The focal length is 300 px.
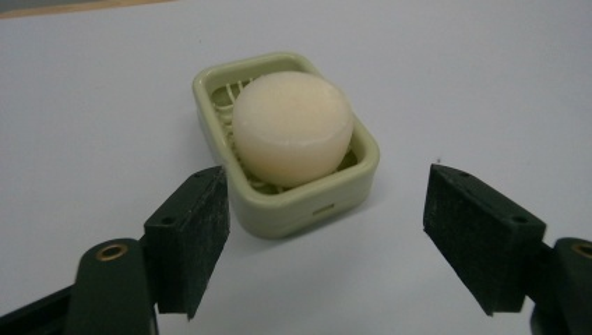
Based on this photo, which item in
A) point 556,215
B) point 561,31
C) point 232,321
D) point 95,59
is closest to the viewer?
point 232,321

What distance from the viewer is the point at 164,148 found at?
0.671 ft

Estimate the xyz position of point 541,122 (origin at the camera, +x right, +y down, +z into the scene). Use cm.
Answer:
(19.4, -3.6, 23.8)

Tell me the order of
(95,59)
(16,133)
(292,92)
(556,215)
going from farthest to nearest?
1. (95,59)
2. (16,133)
3. (556,215)
4. (292,92)

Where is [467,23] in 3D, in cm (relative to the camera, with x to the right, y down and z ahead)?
(18.7, -15.9, 32.9)

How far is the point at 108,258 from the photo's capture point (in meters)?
0.064

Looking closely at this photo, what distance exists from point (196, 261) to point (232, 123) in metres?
0.101

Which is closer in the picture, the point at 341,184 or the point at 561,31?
the point at 341,184

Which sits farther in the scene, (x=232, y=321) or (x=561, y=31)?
(x=561, y=31)

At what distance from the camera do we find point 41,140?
204 millimetres

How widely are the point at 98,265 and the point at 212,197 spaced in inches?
1.24

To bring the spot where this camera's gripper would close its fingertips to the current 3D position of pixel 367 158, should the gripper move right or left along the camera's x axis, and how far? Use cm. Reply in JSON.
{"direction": "right", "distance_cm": 3.0}

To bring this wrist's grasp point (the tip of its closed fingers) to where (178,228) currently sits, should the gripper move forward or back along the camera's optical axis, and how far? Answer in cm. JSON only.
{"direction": "back", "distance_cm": 4.6}

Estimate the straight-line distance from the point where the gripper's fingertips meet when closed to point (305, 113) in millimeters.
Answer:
56

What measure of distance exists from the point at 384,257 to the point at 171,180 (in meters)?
0.135

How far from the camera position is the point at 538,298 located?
0.218 feet

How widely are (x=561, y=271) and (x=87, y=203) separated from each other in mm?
211

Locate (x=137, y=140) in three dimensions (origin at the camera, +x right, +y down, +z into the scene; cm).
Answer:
(-10.9, -1.9, 20.8)

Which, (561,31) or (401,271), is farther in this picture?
(561,31)

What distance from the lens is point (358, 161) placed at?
0.176m

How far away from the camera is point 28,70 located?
0.815 feet

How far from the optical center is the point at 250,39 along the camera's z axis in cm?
28.9

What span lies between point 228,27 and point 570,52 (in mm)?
343

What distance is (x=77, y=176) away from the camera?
0.188 meters

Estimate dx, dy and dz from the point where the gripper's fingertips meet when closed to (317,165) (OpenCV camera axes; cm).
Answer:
(0.1, -0.9, 4.2)

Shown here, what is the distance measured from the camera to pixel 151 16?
30.9 centimetres
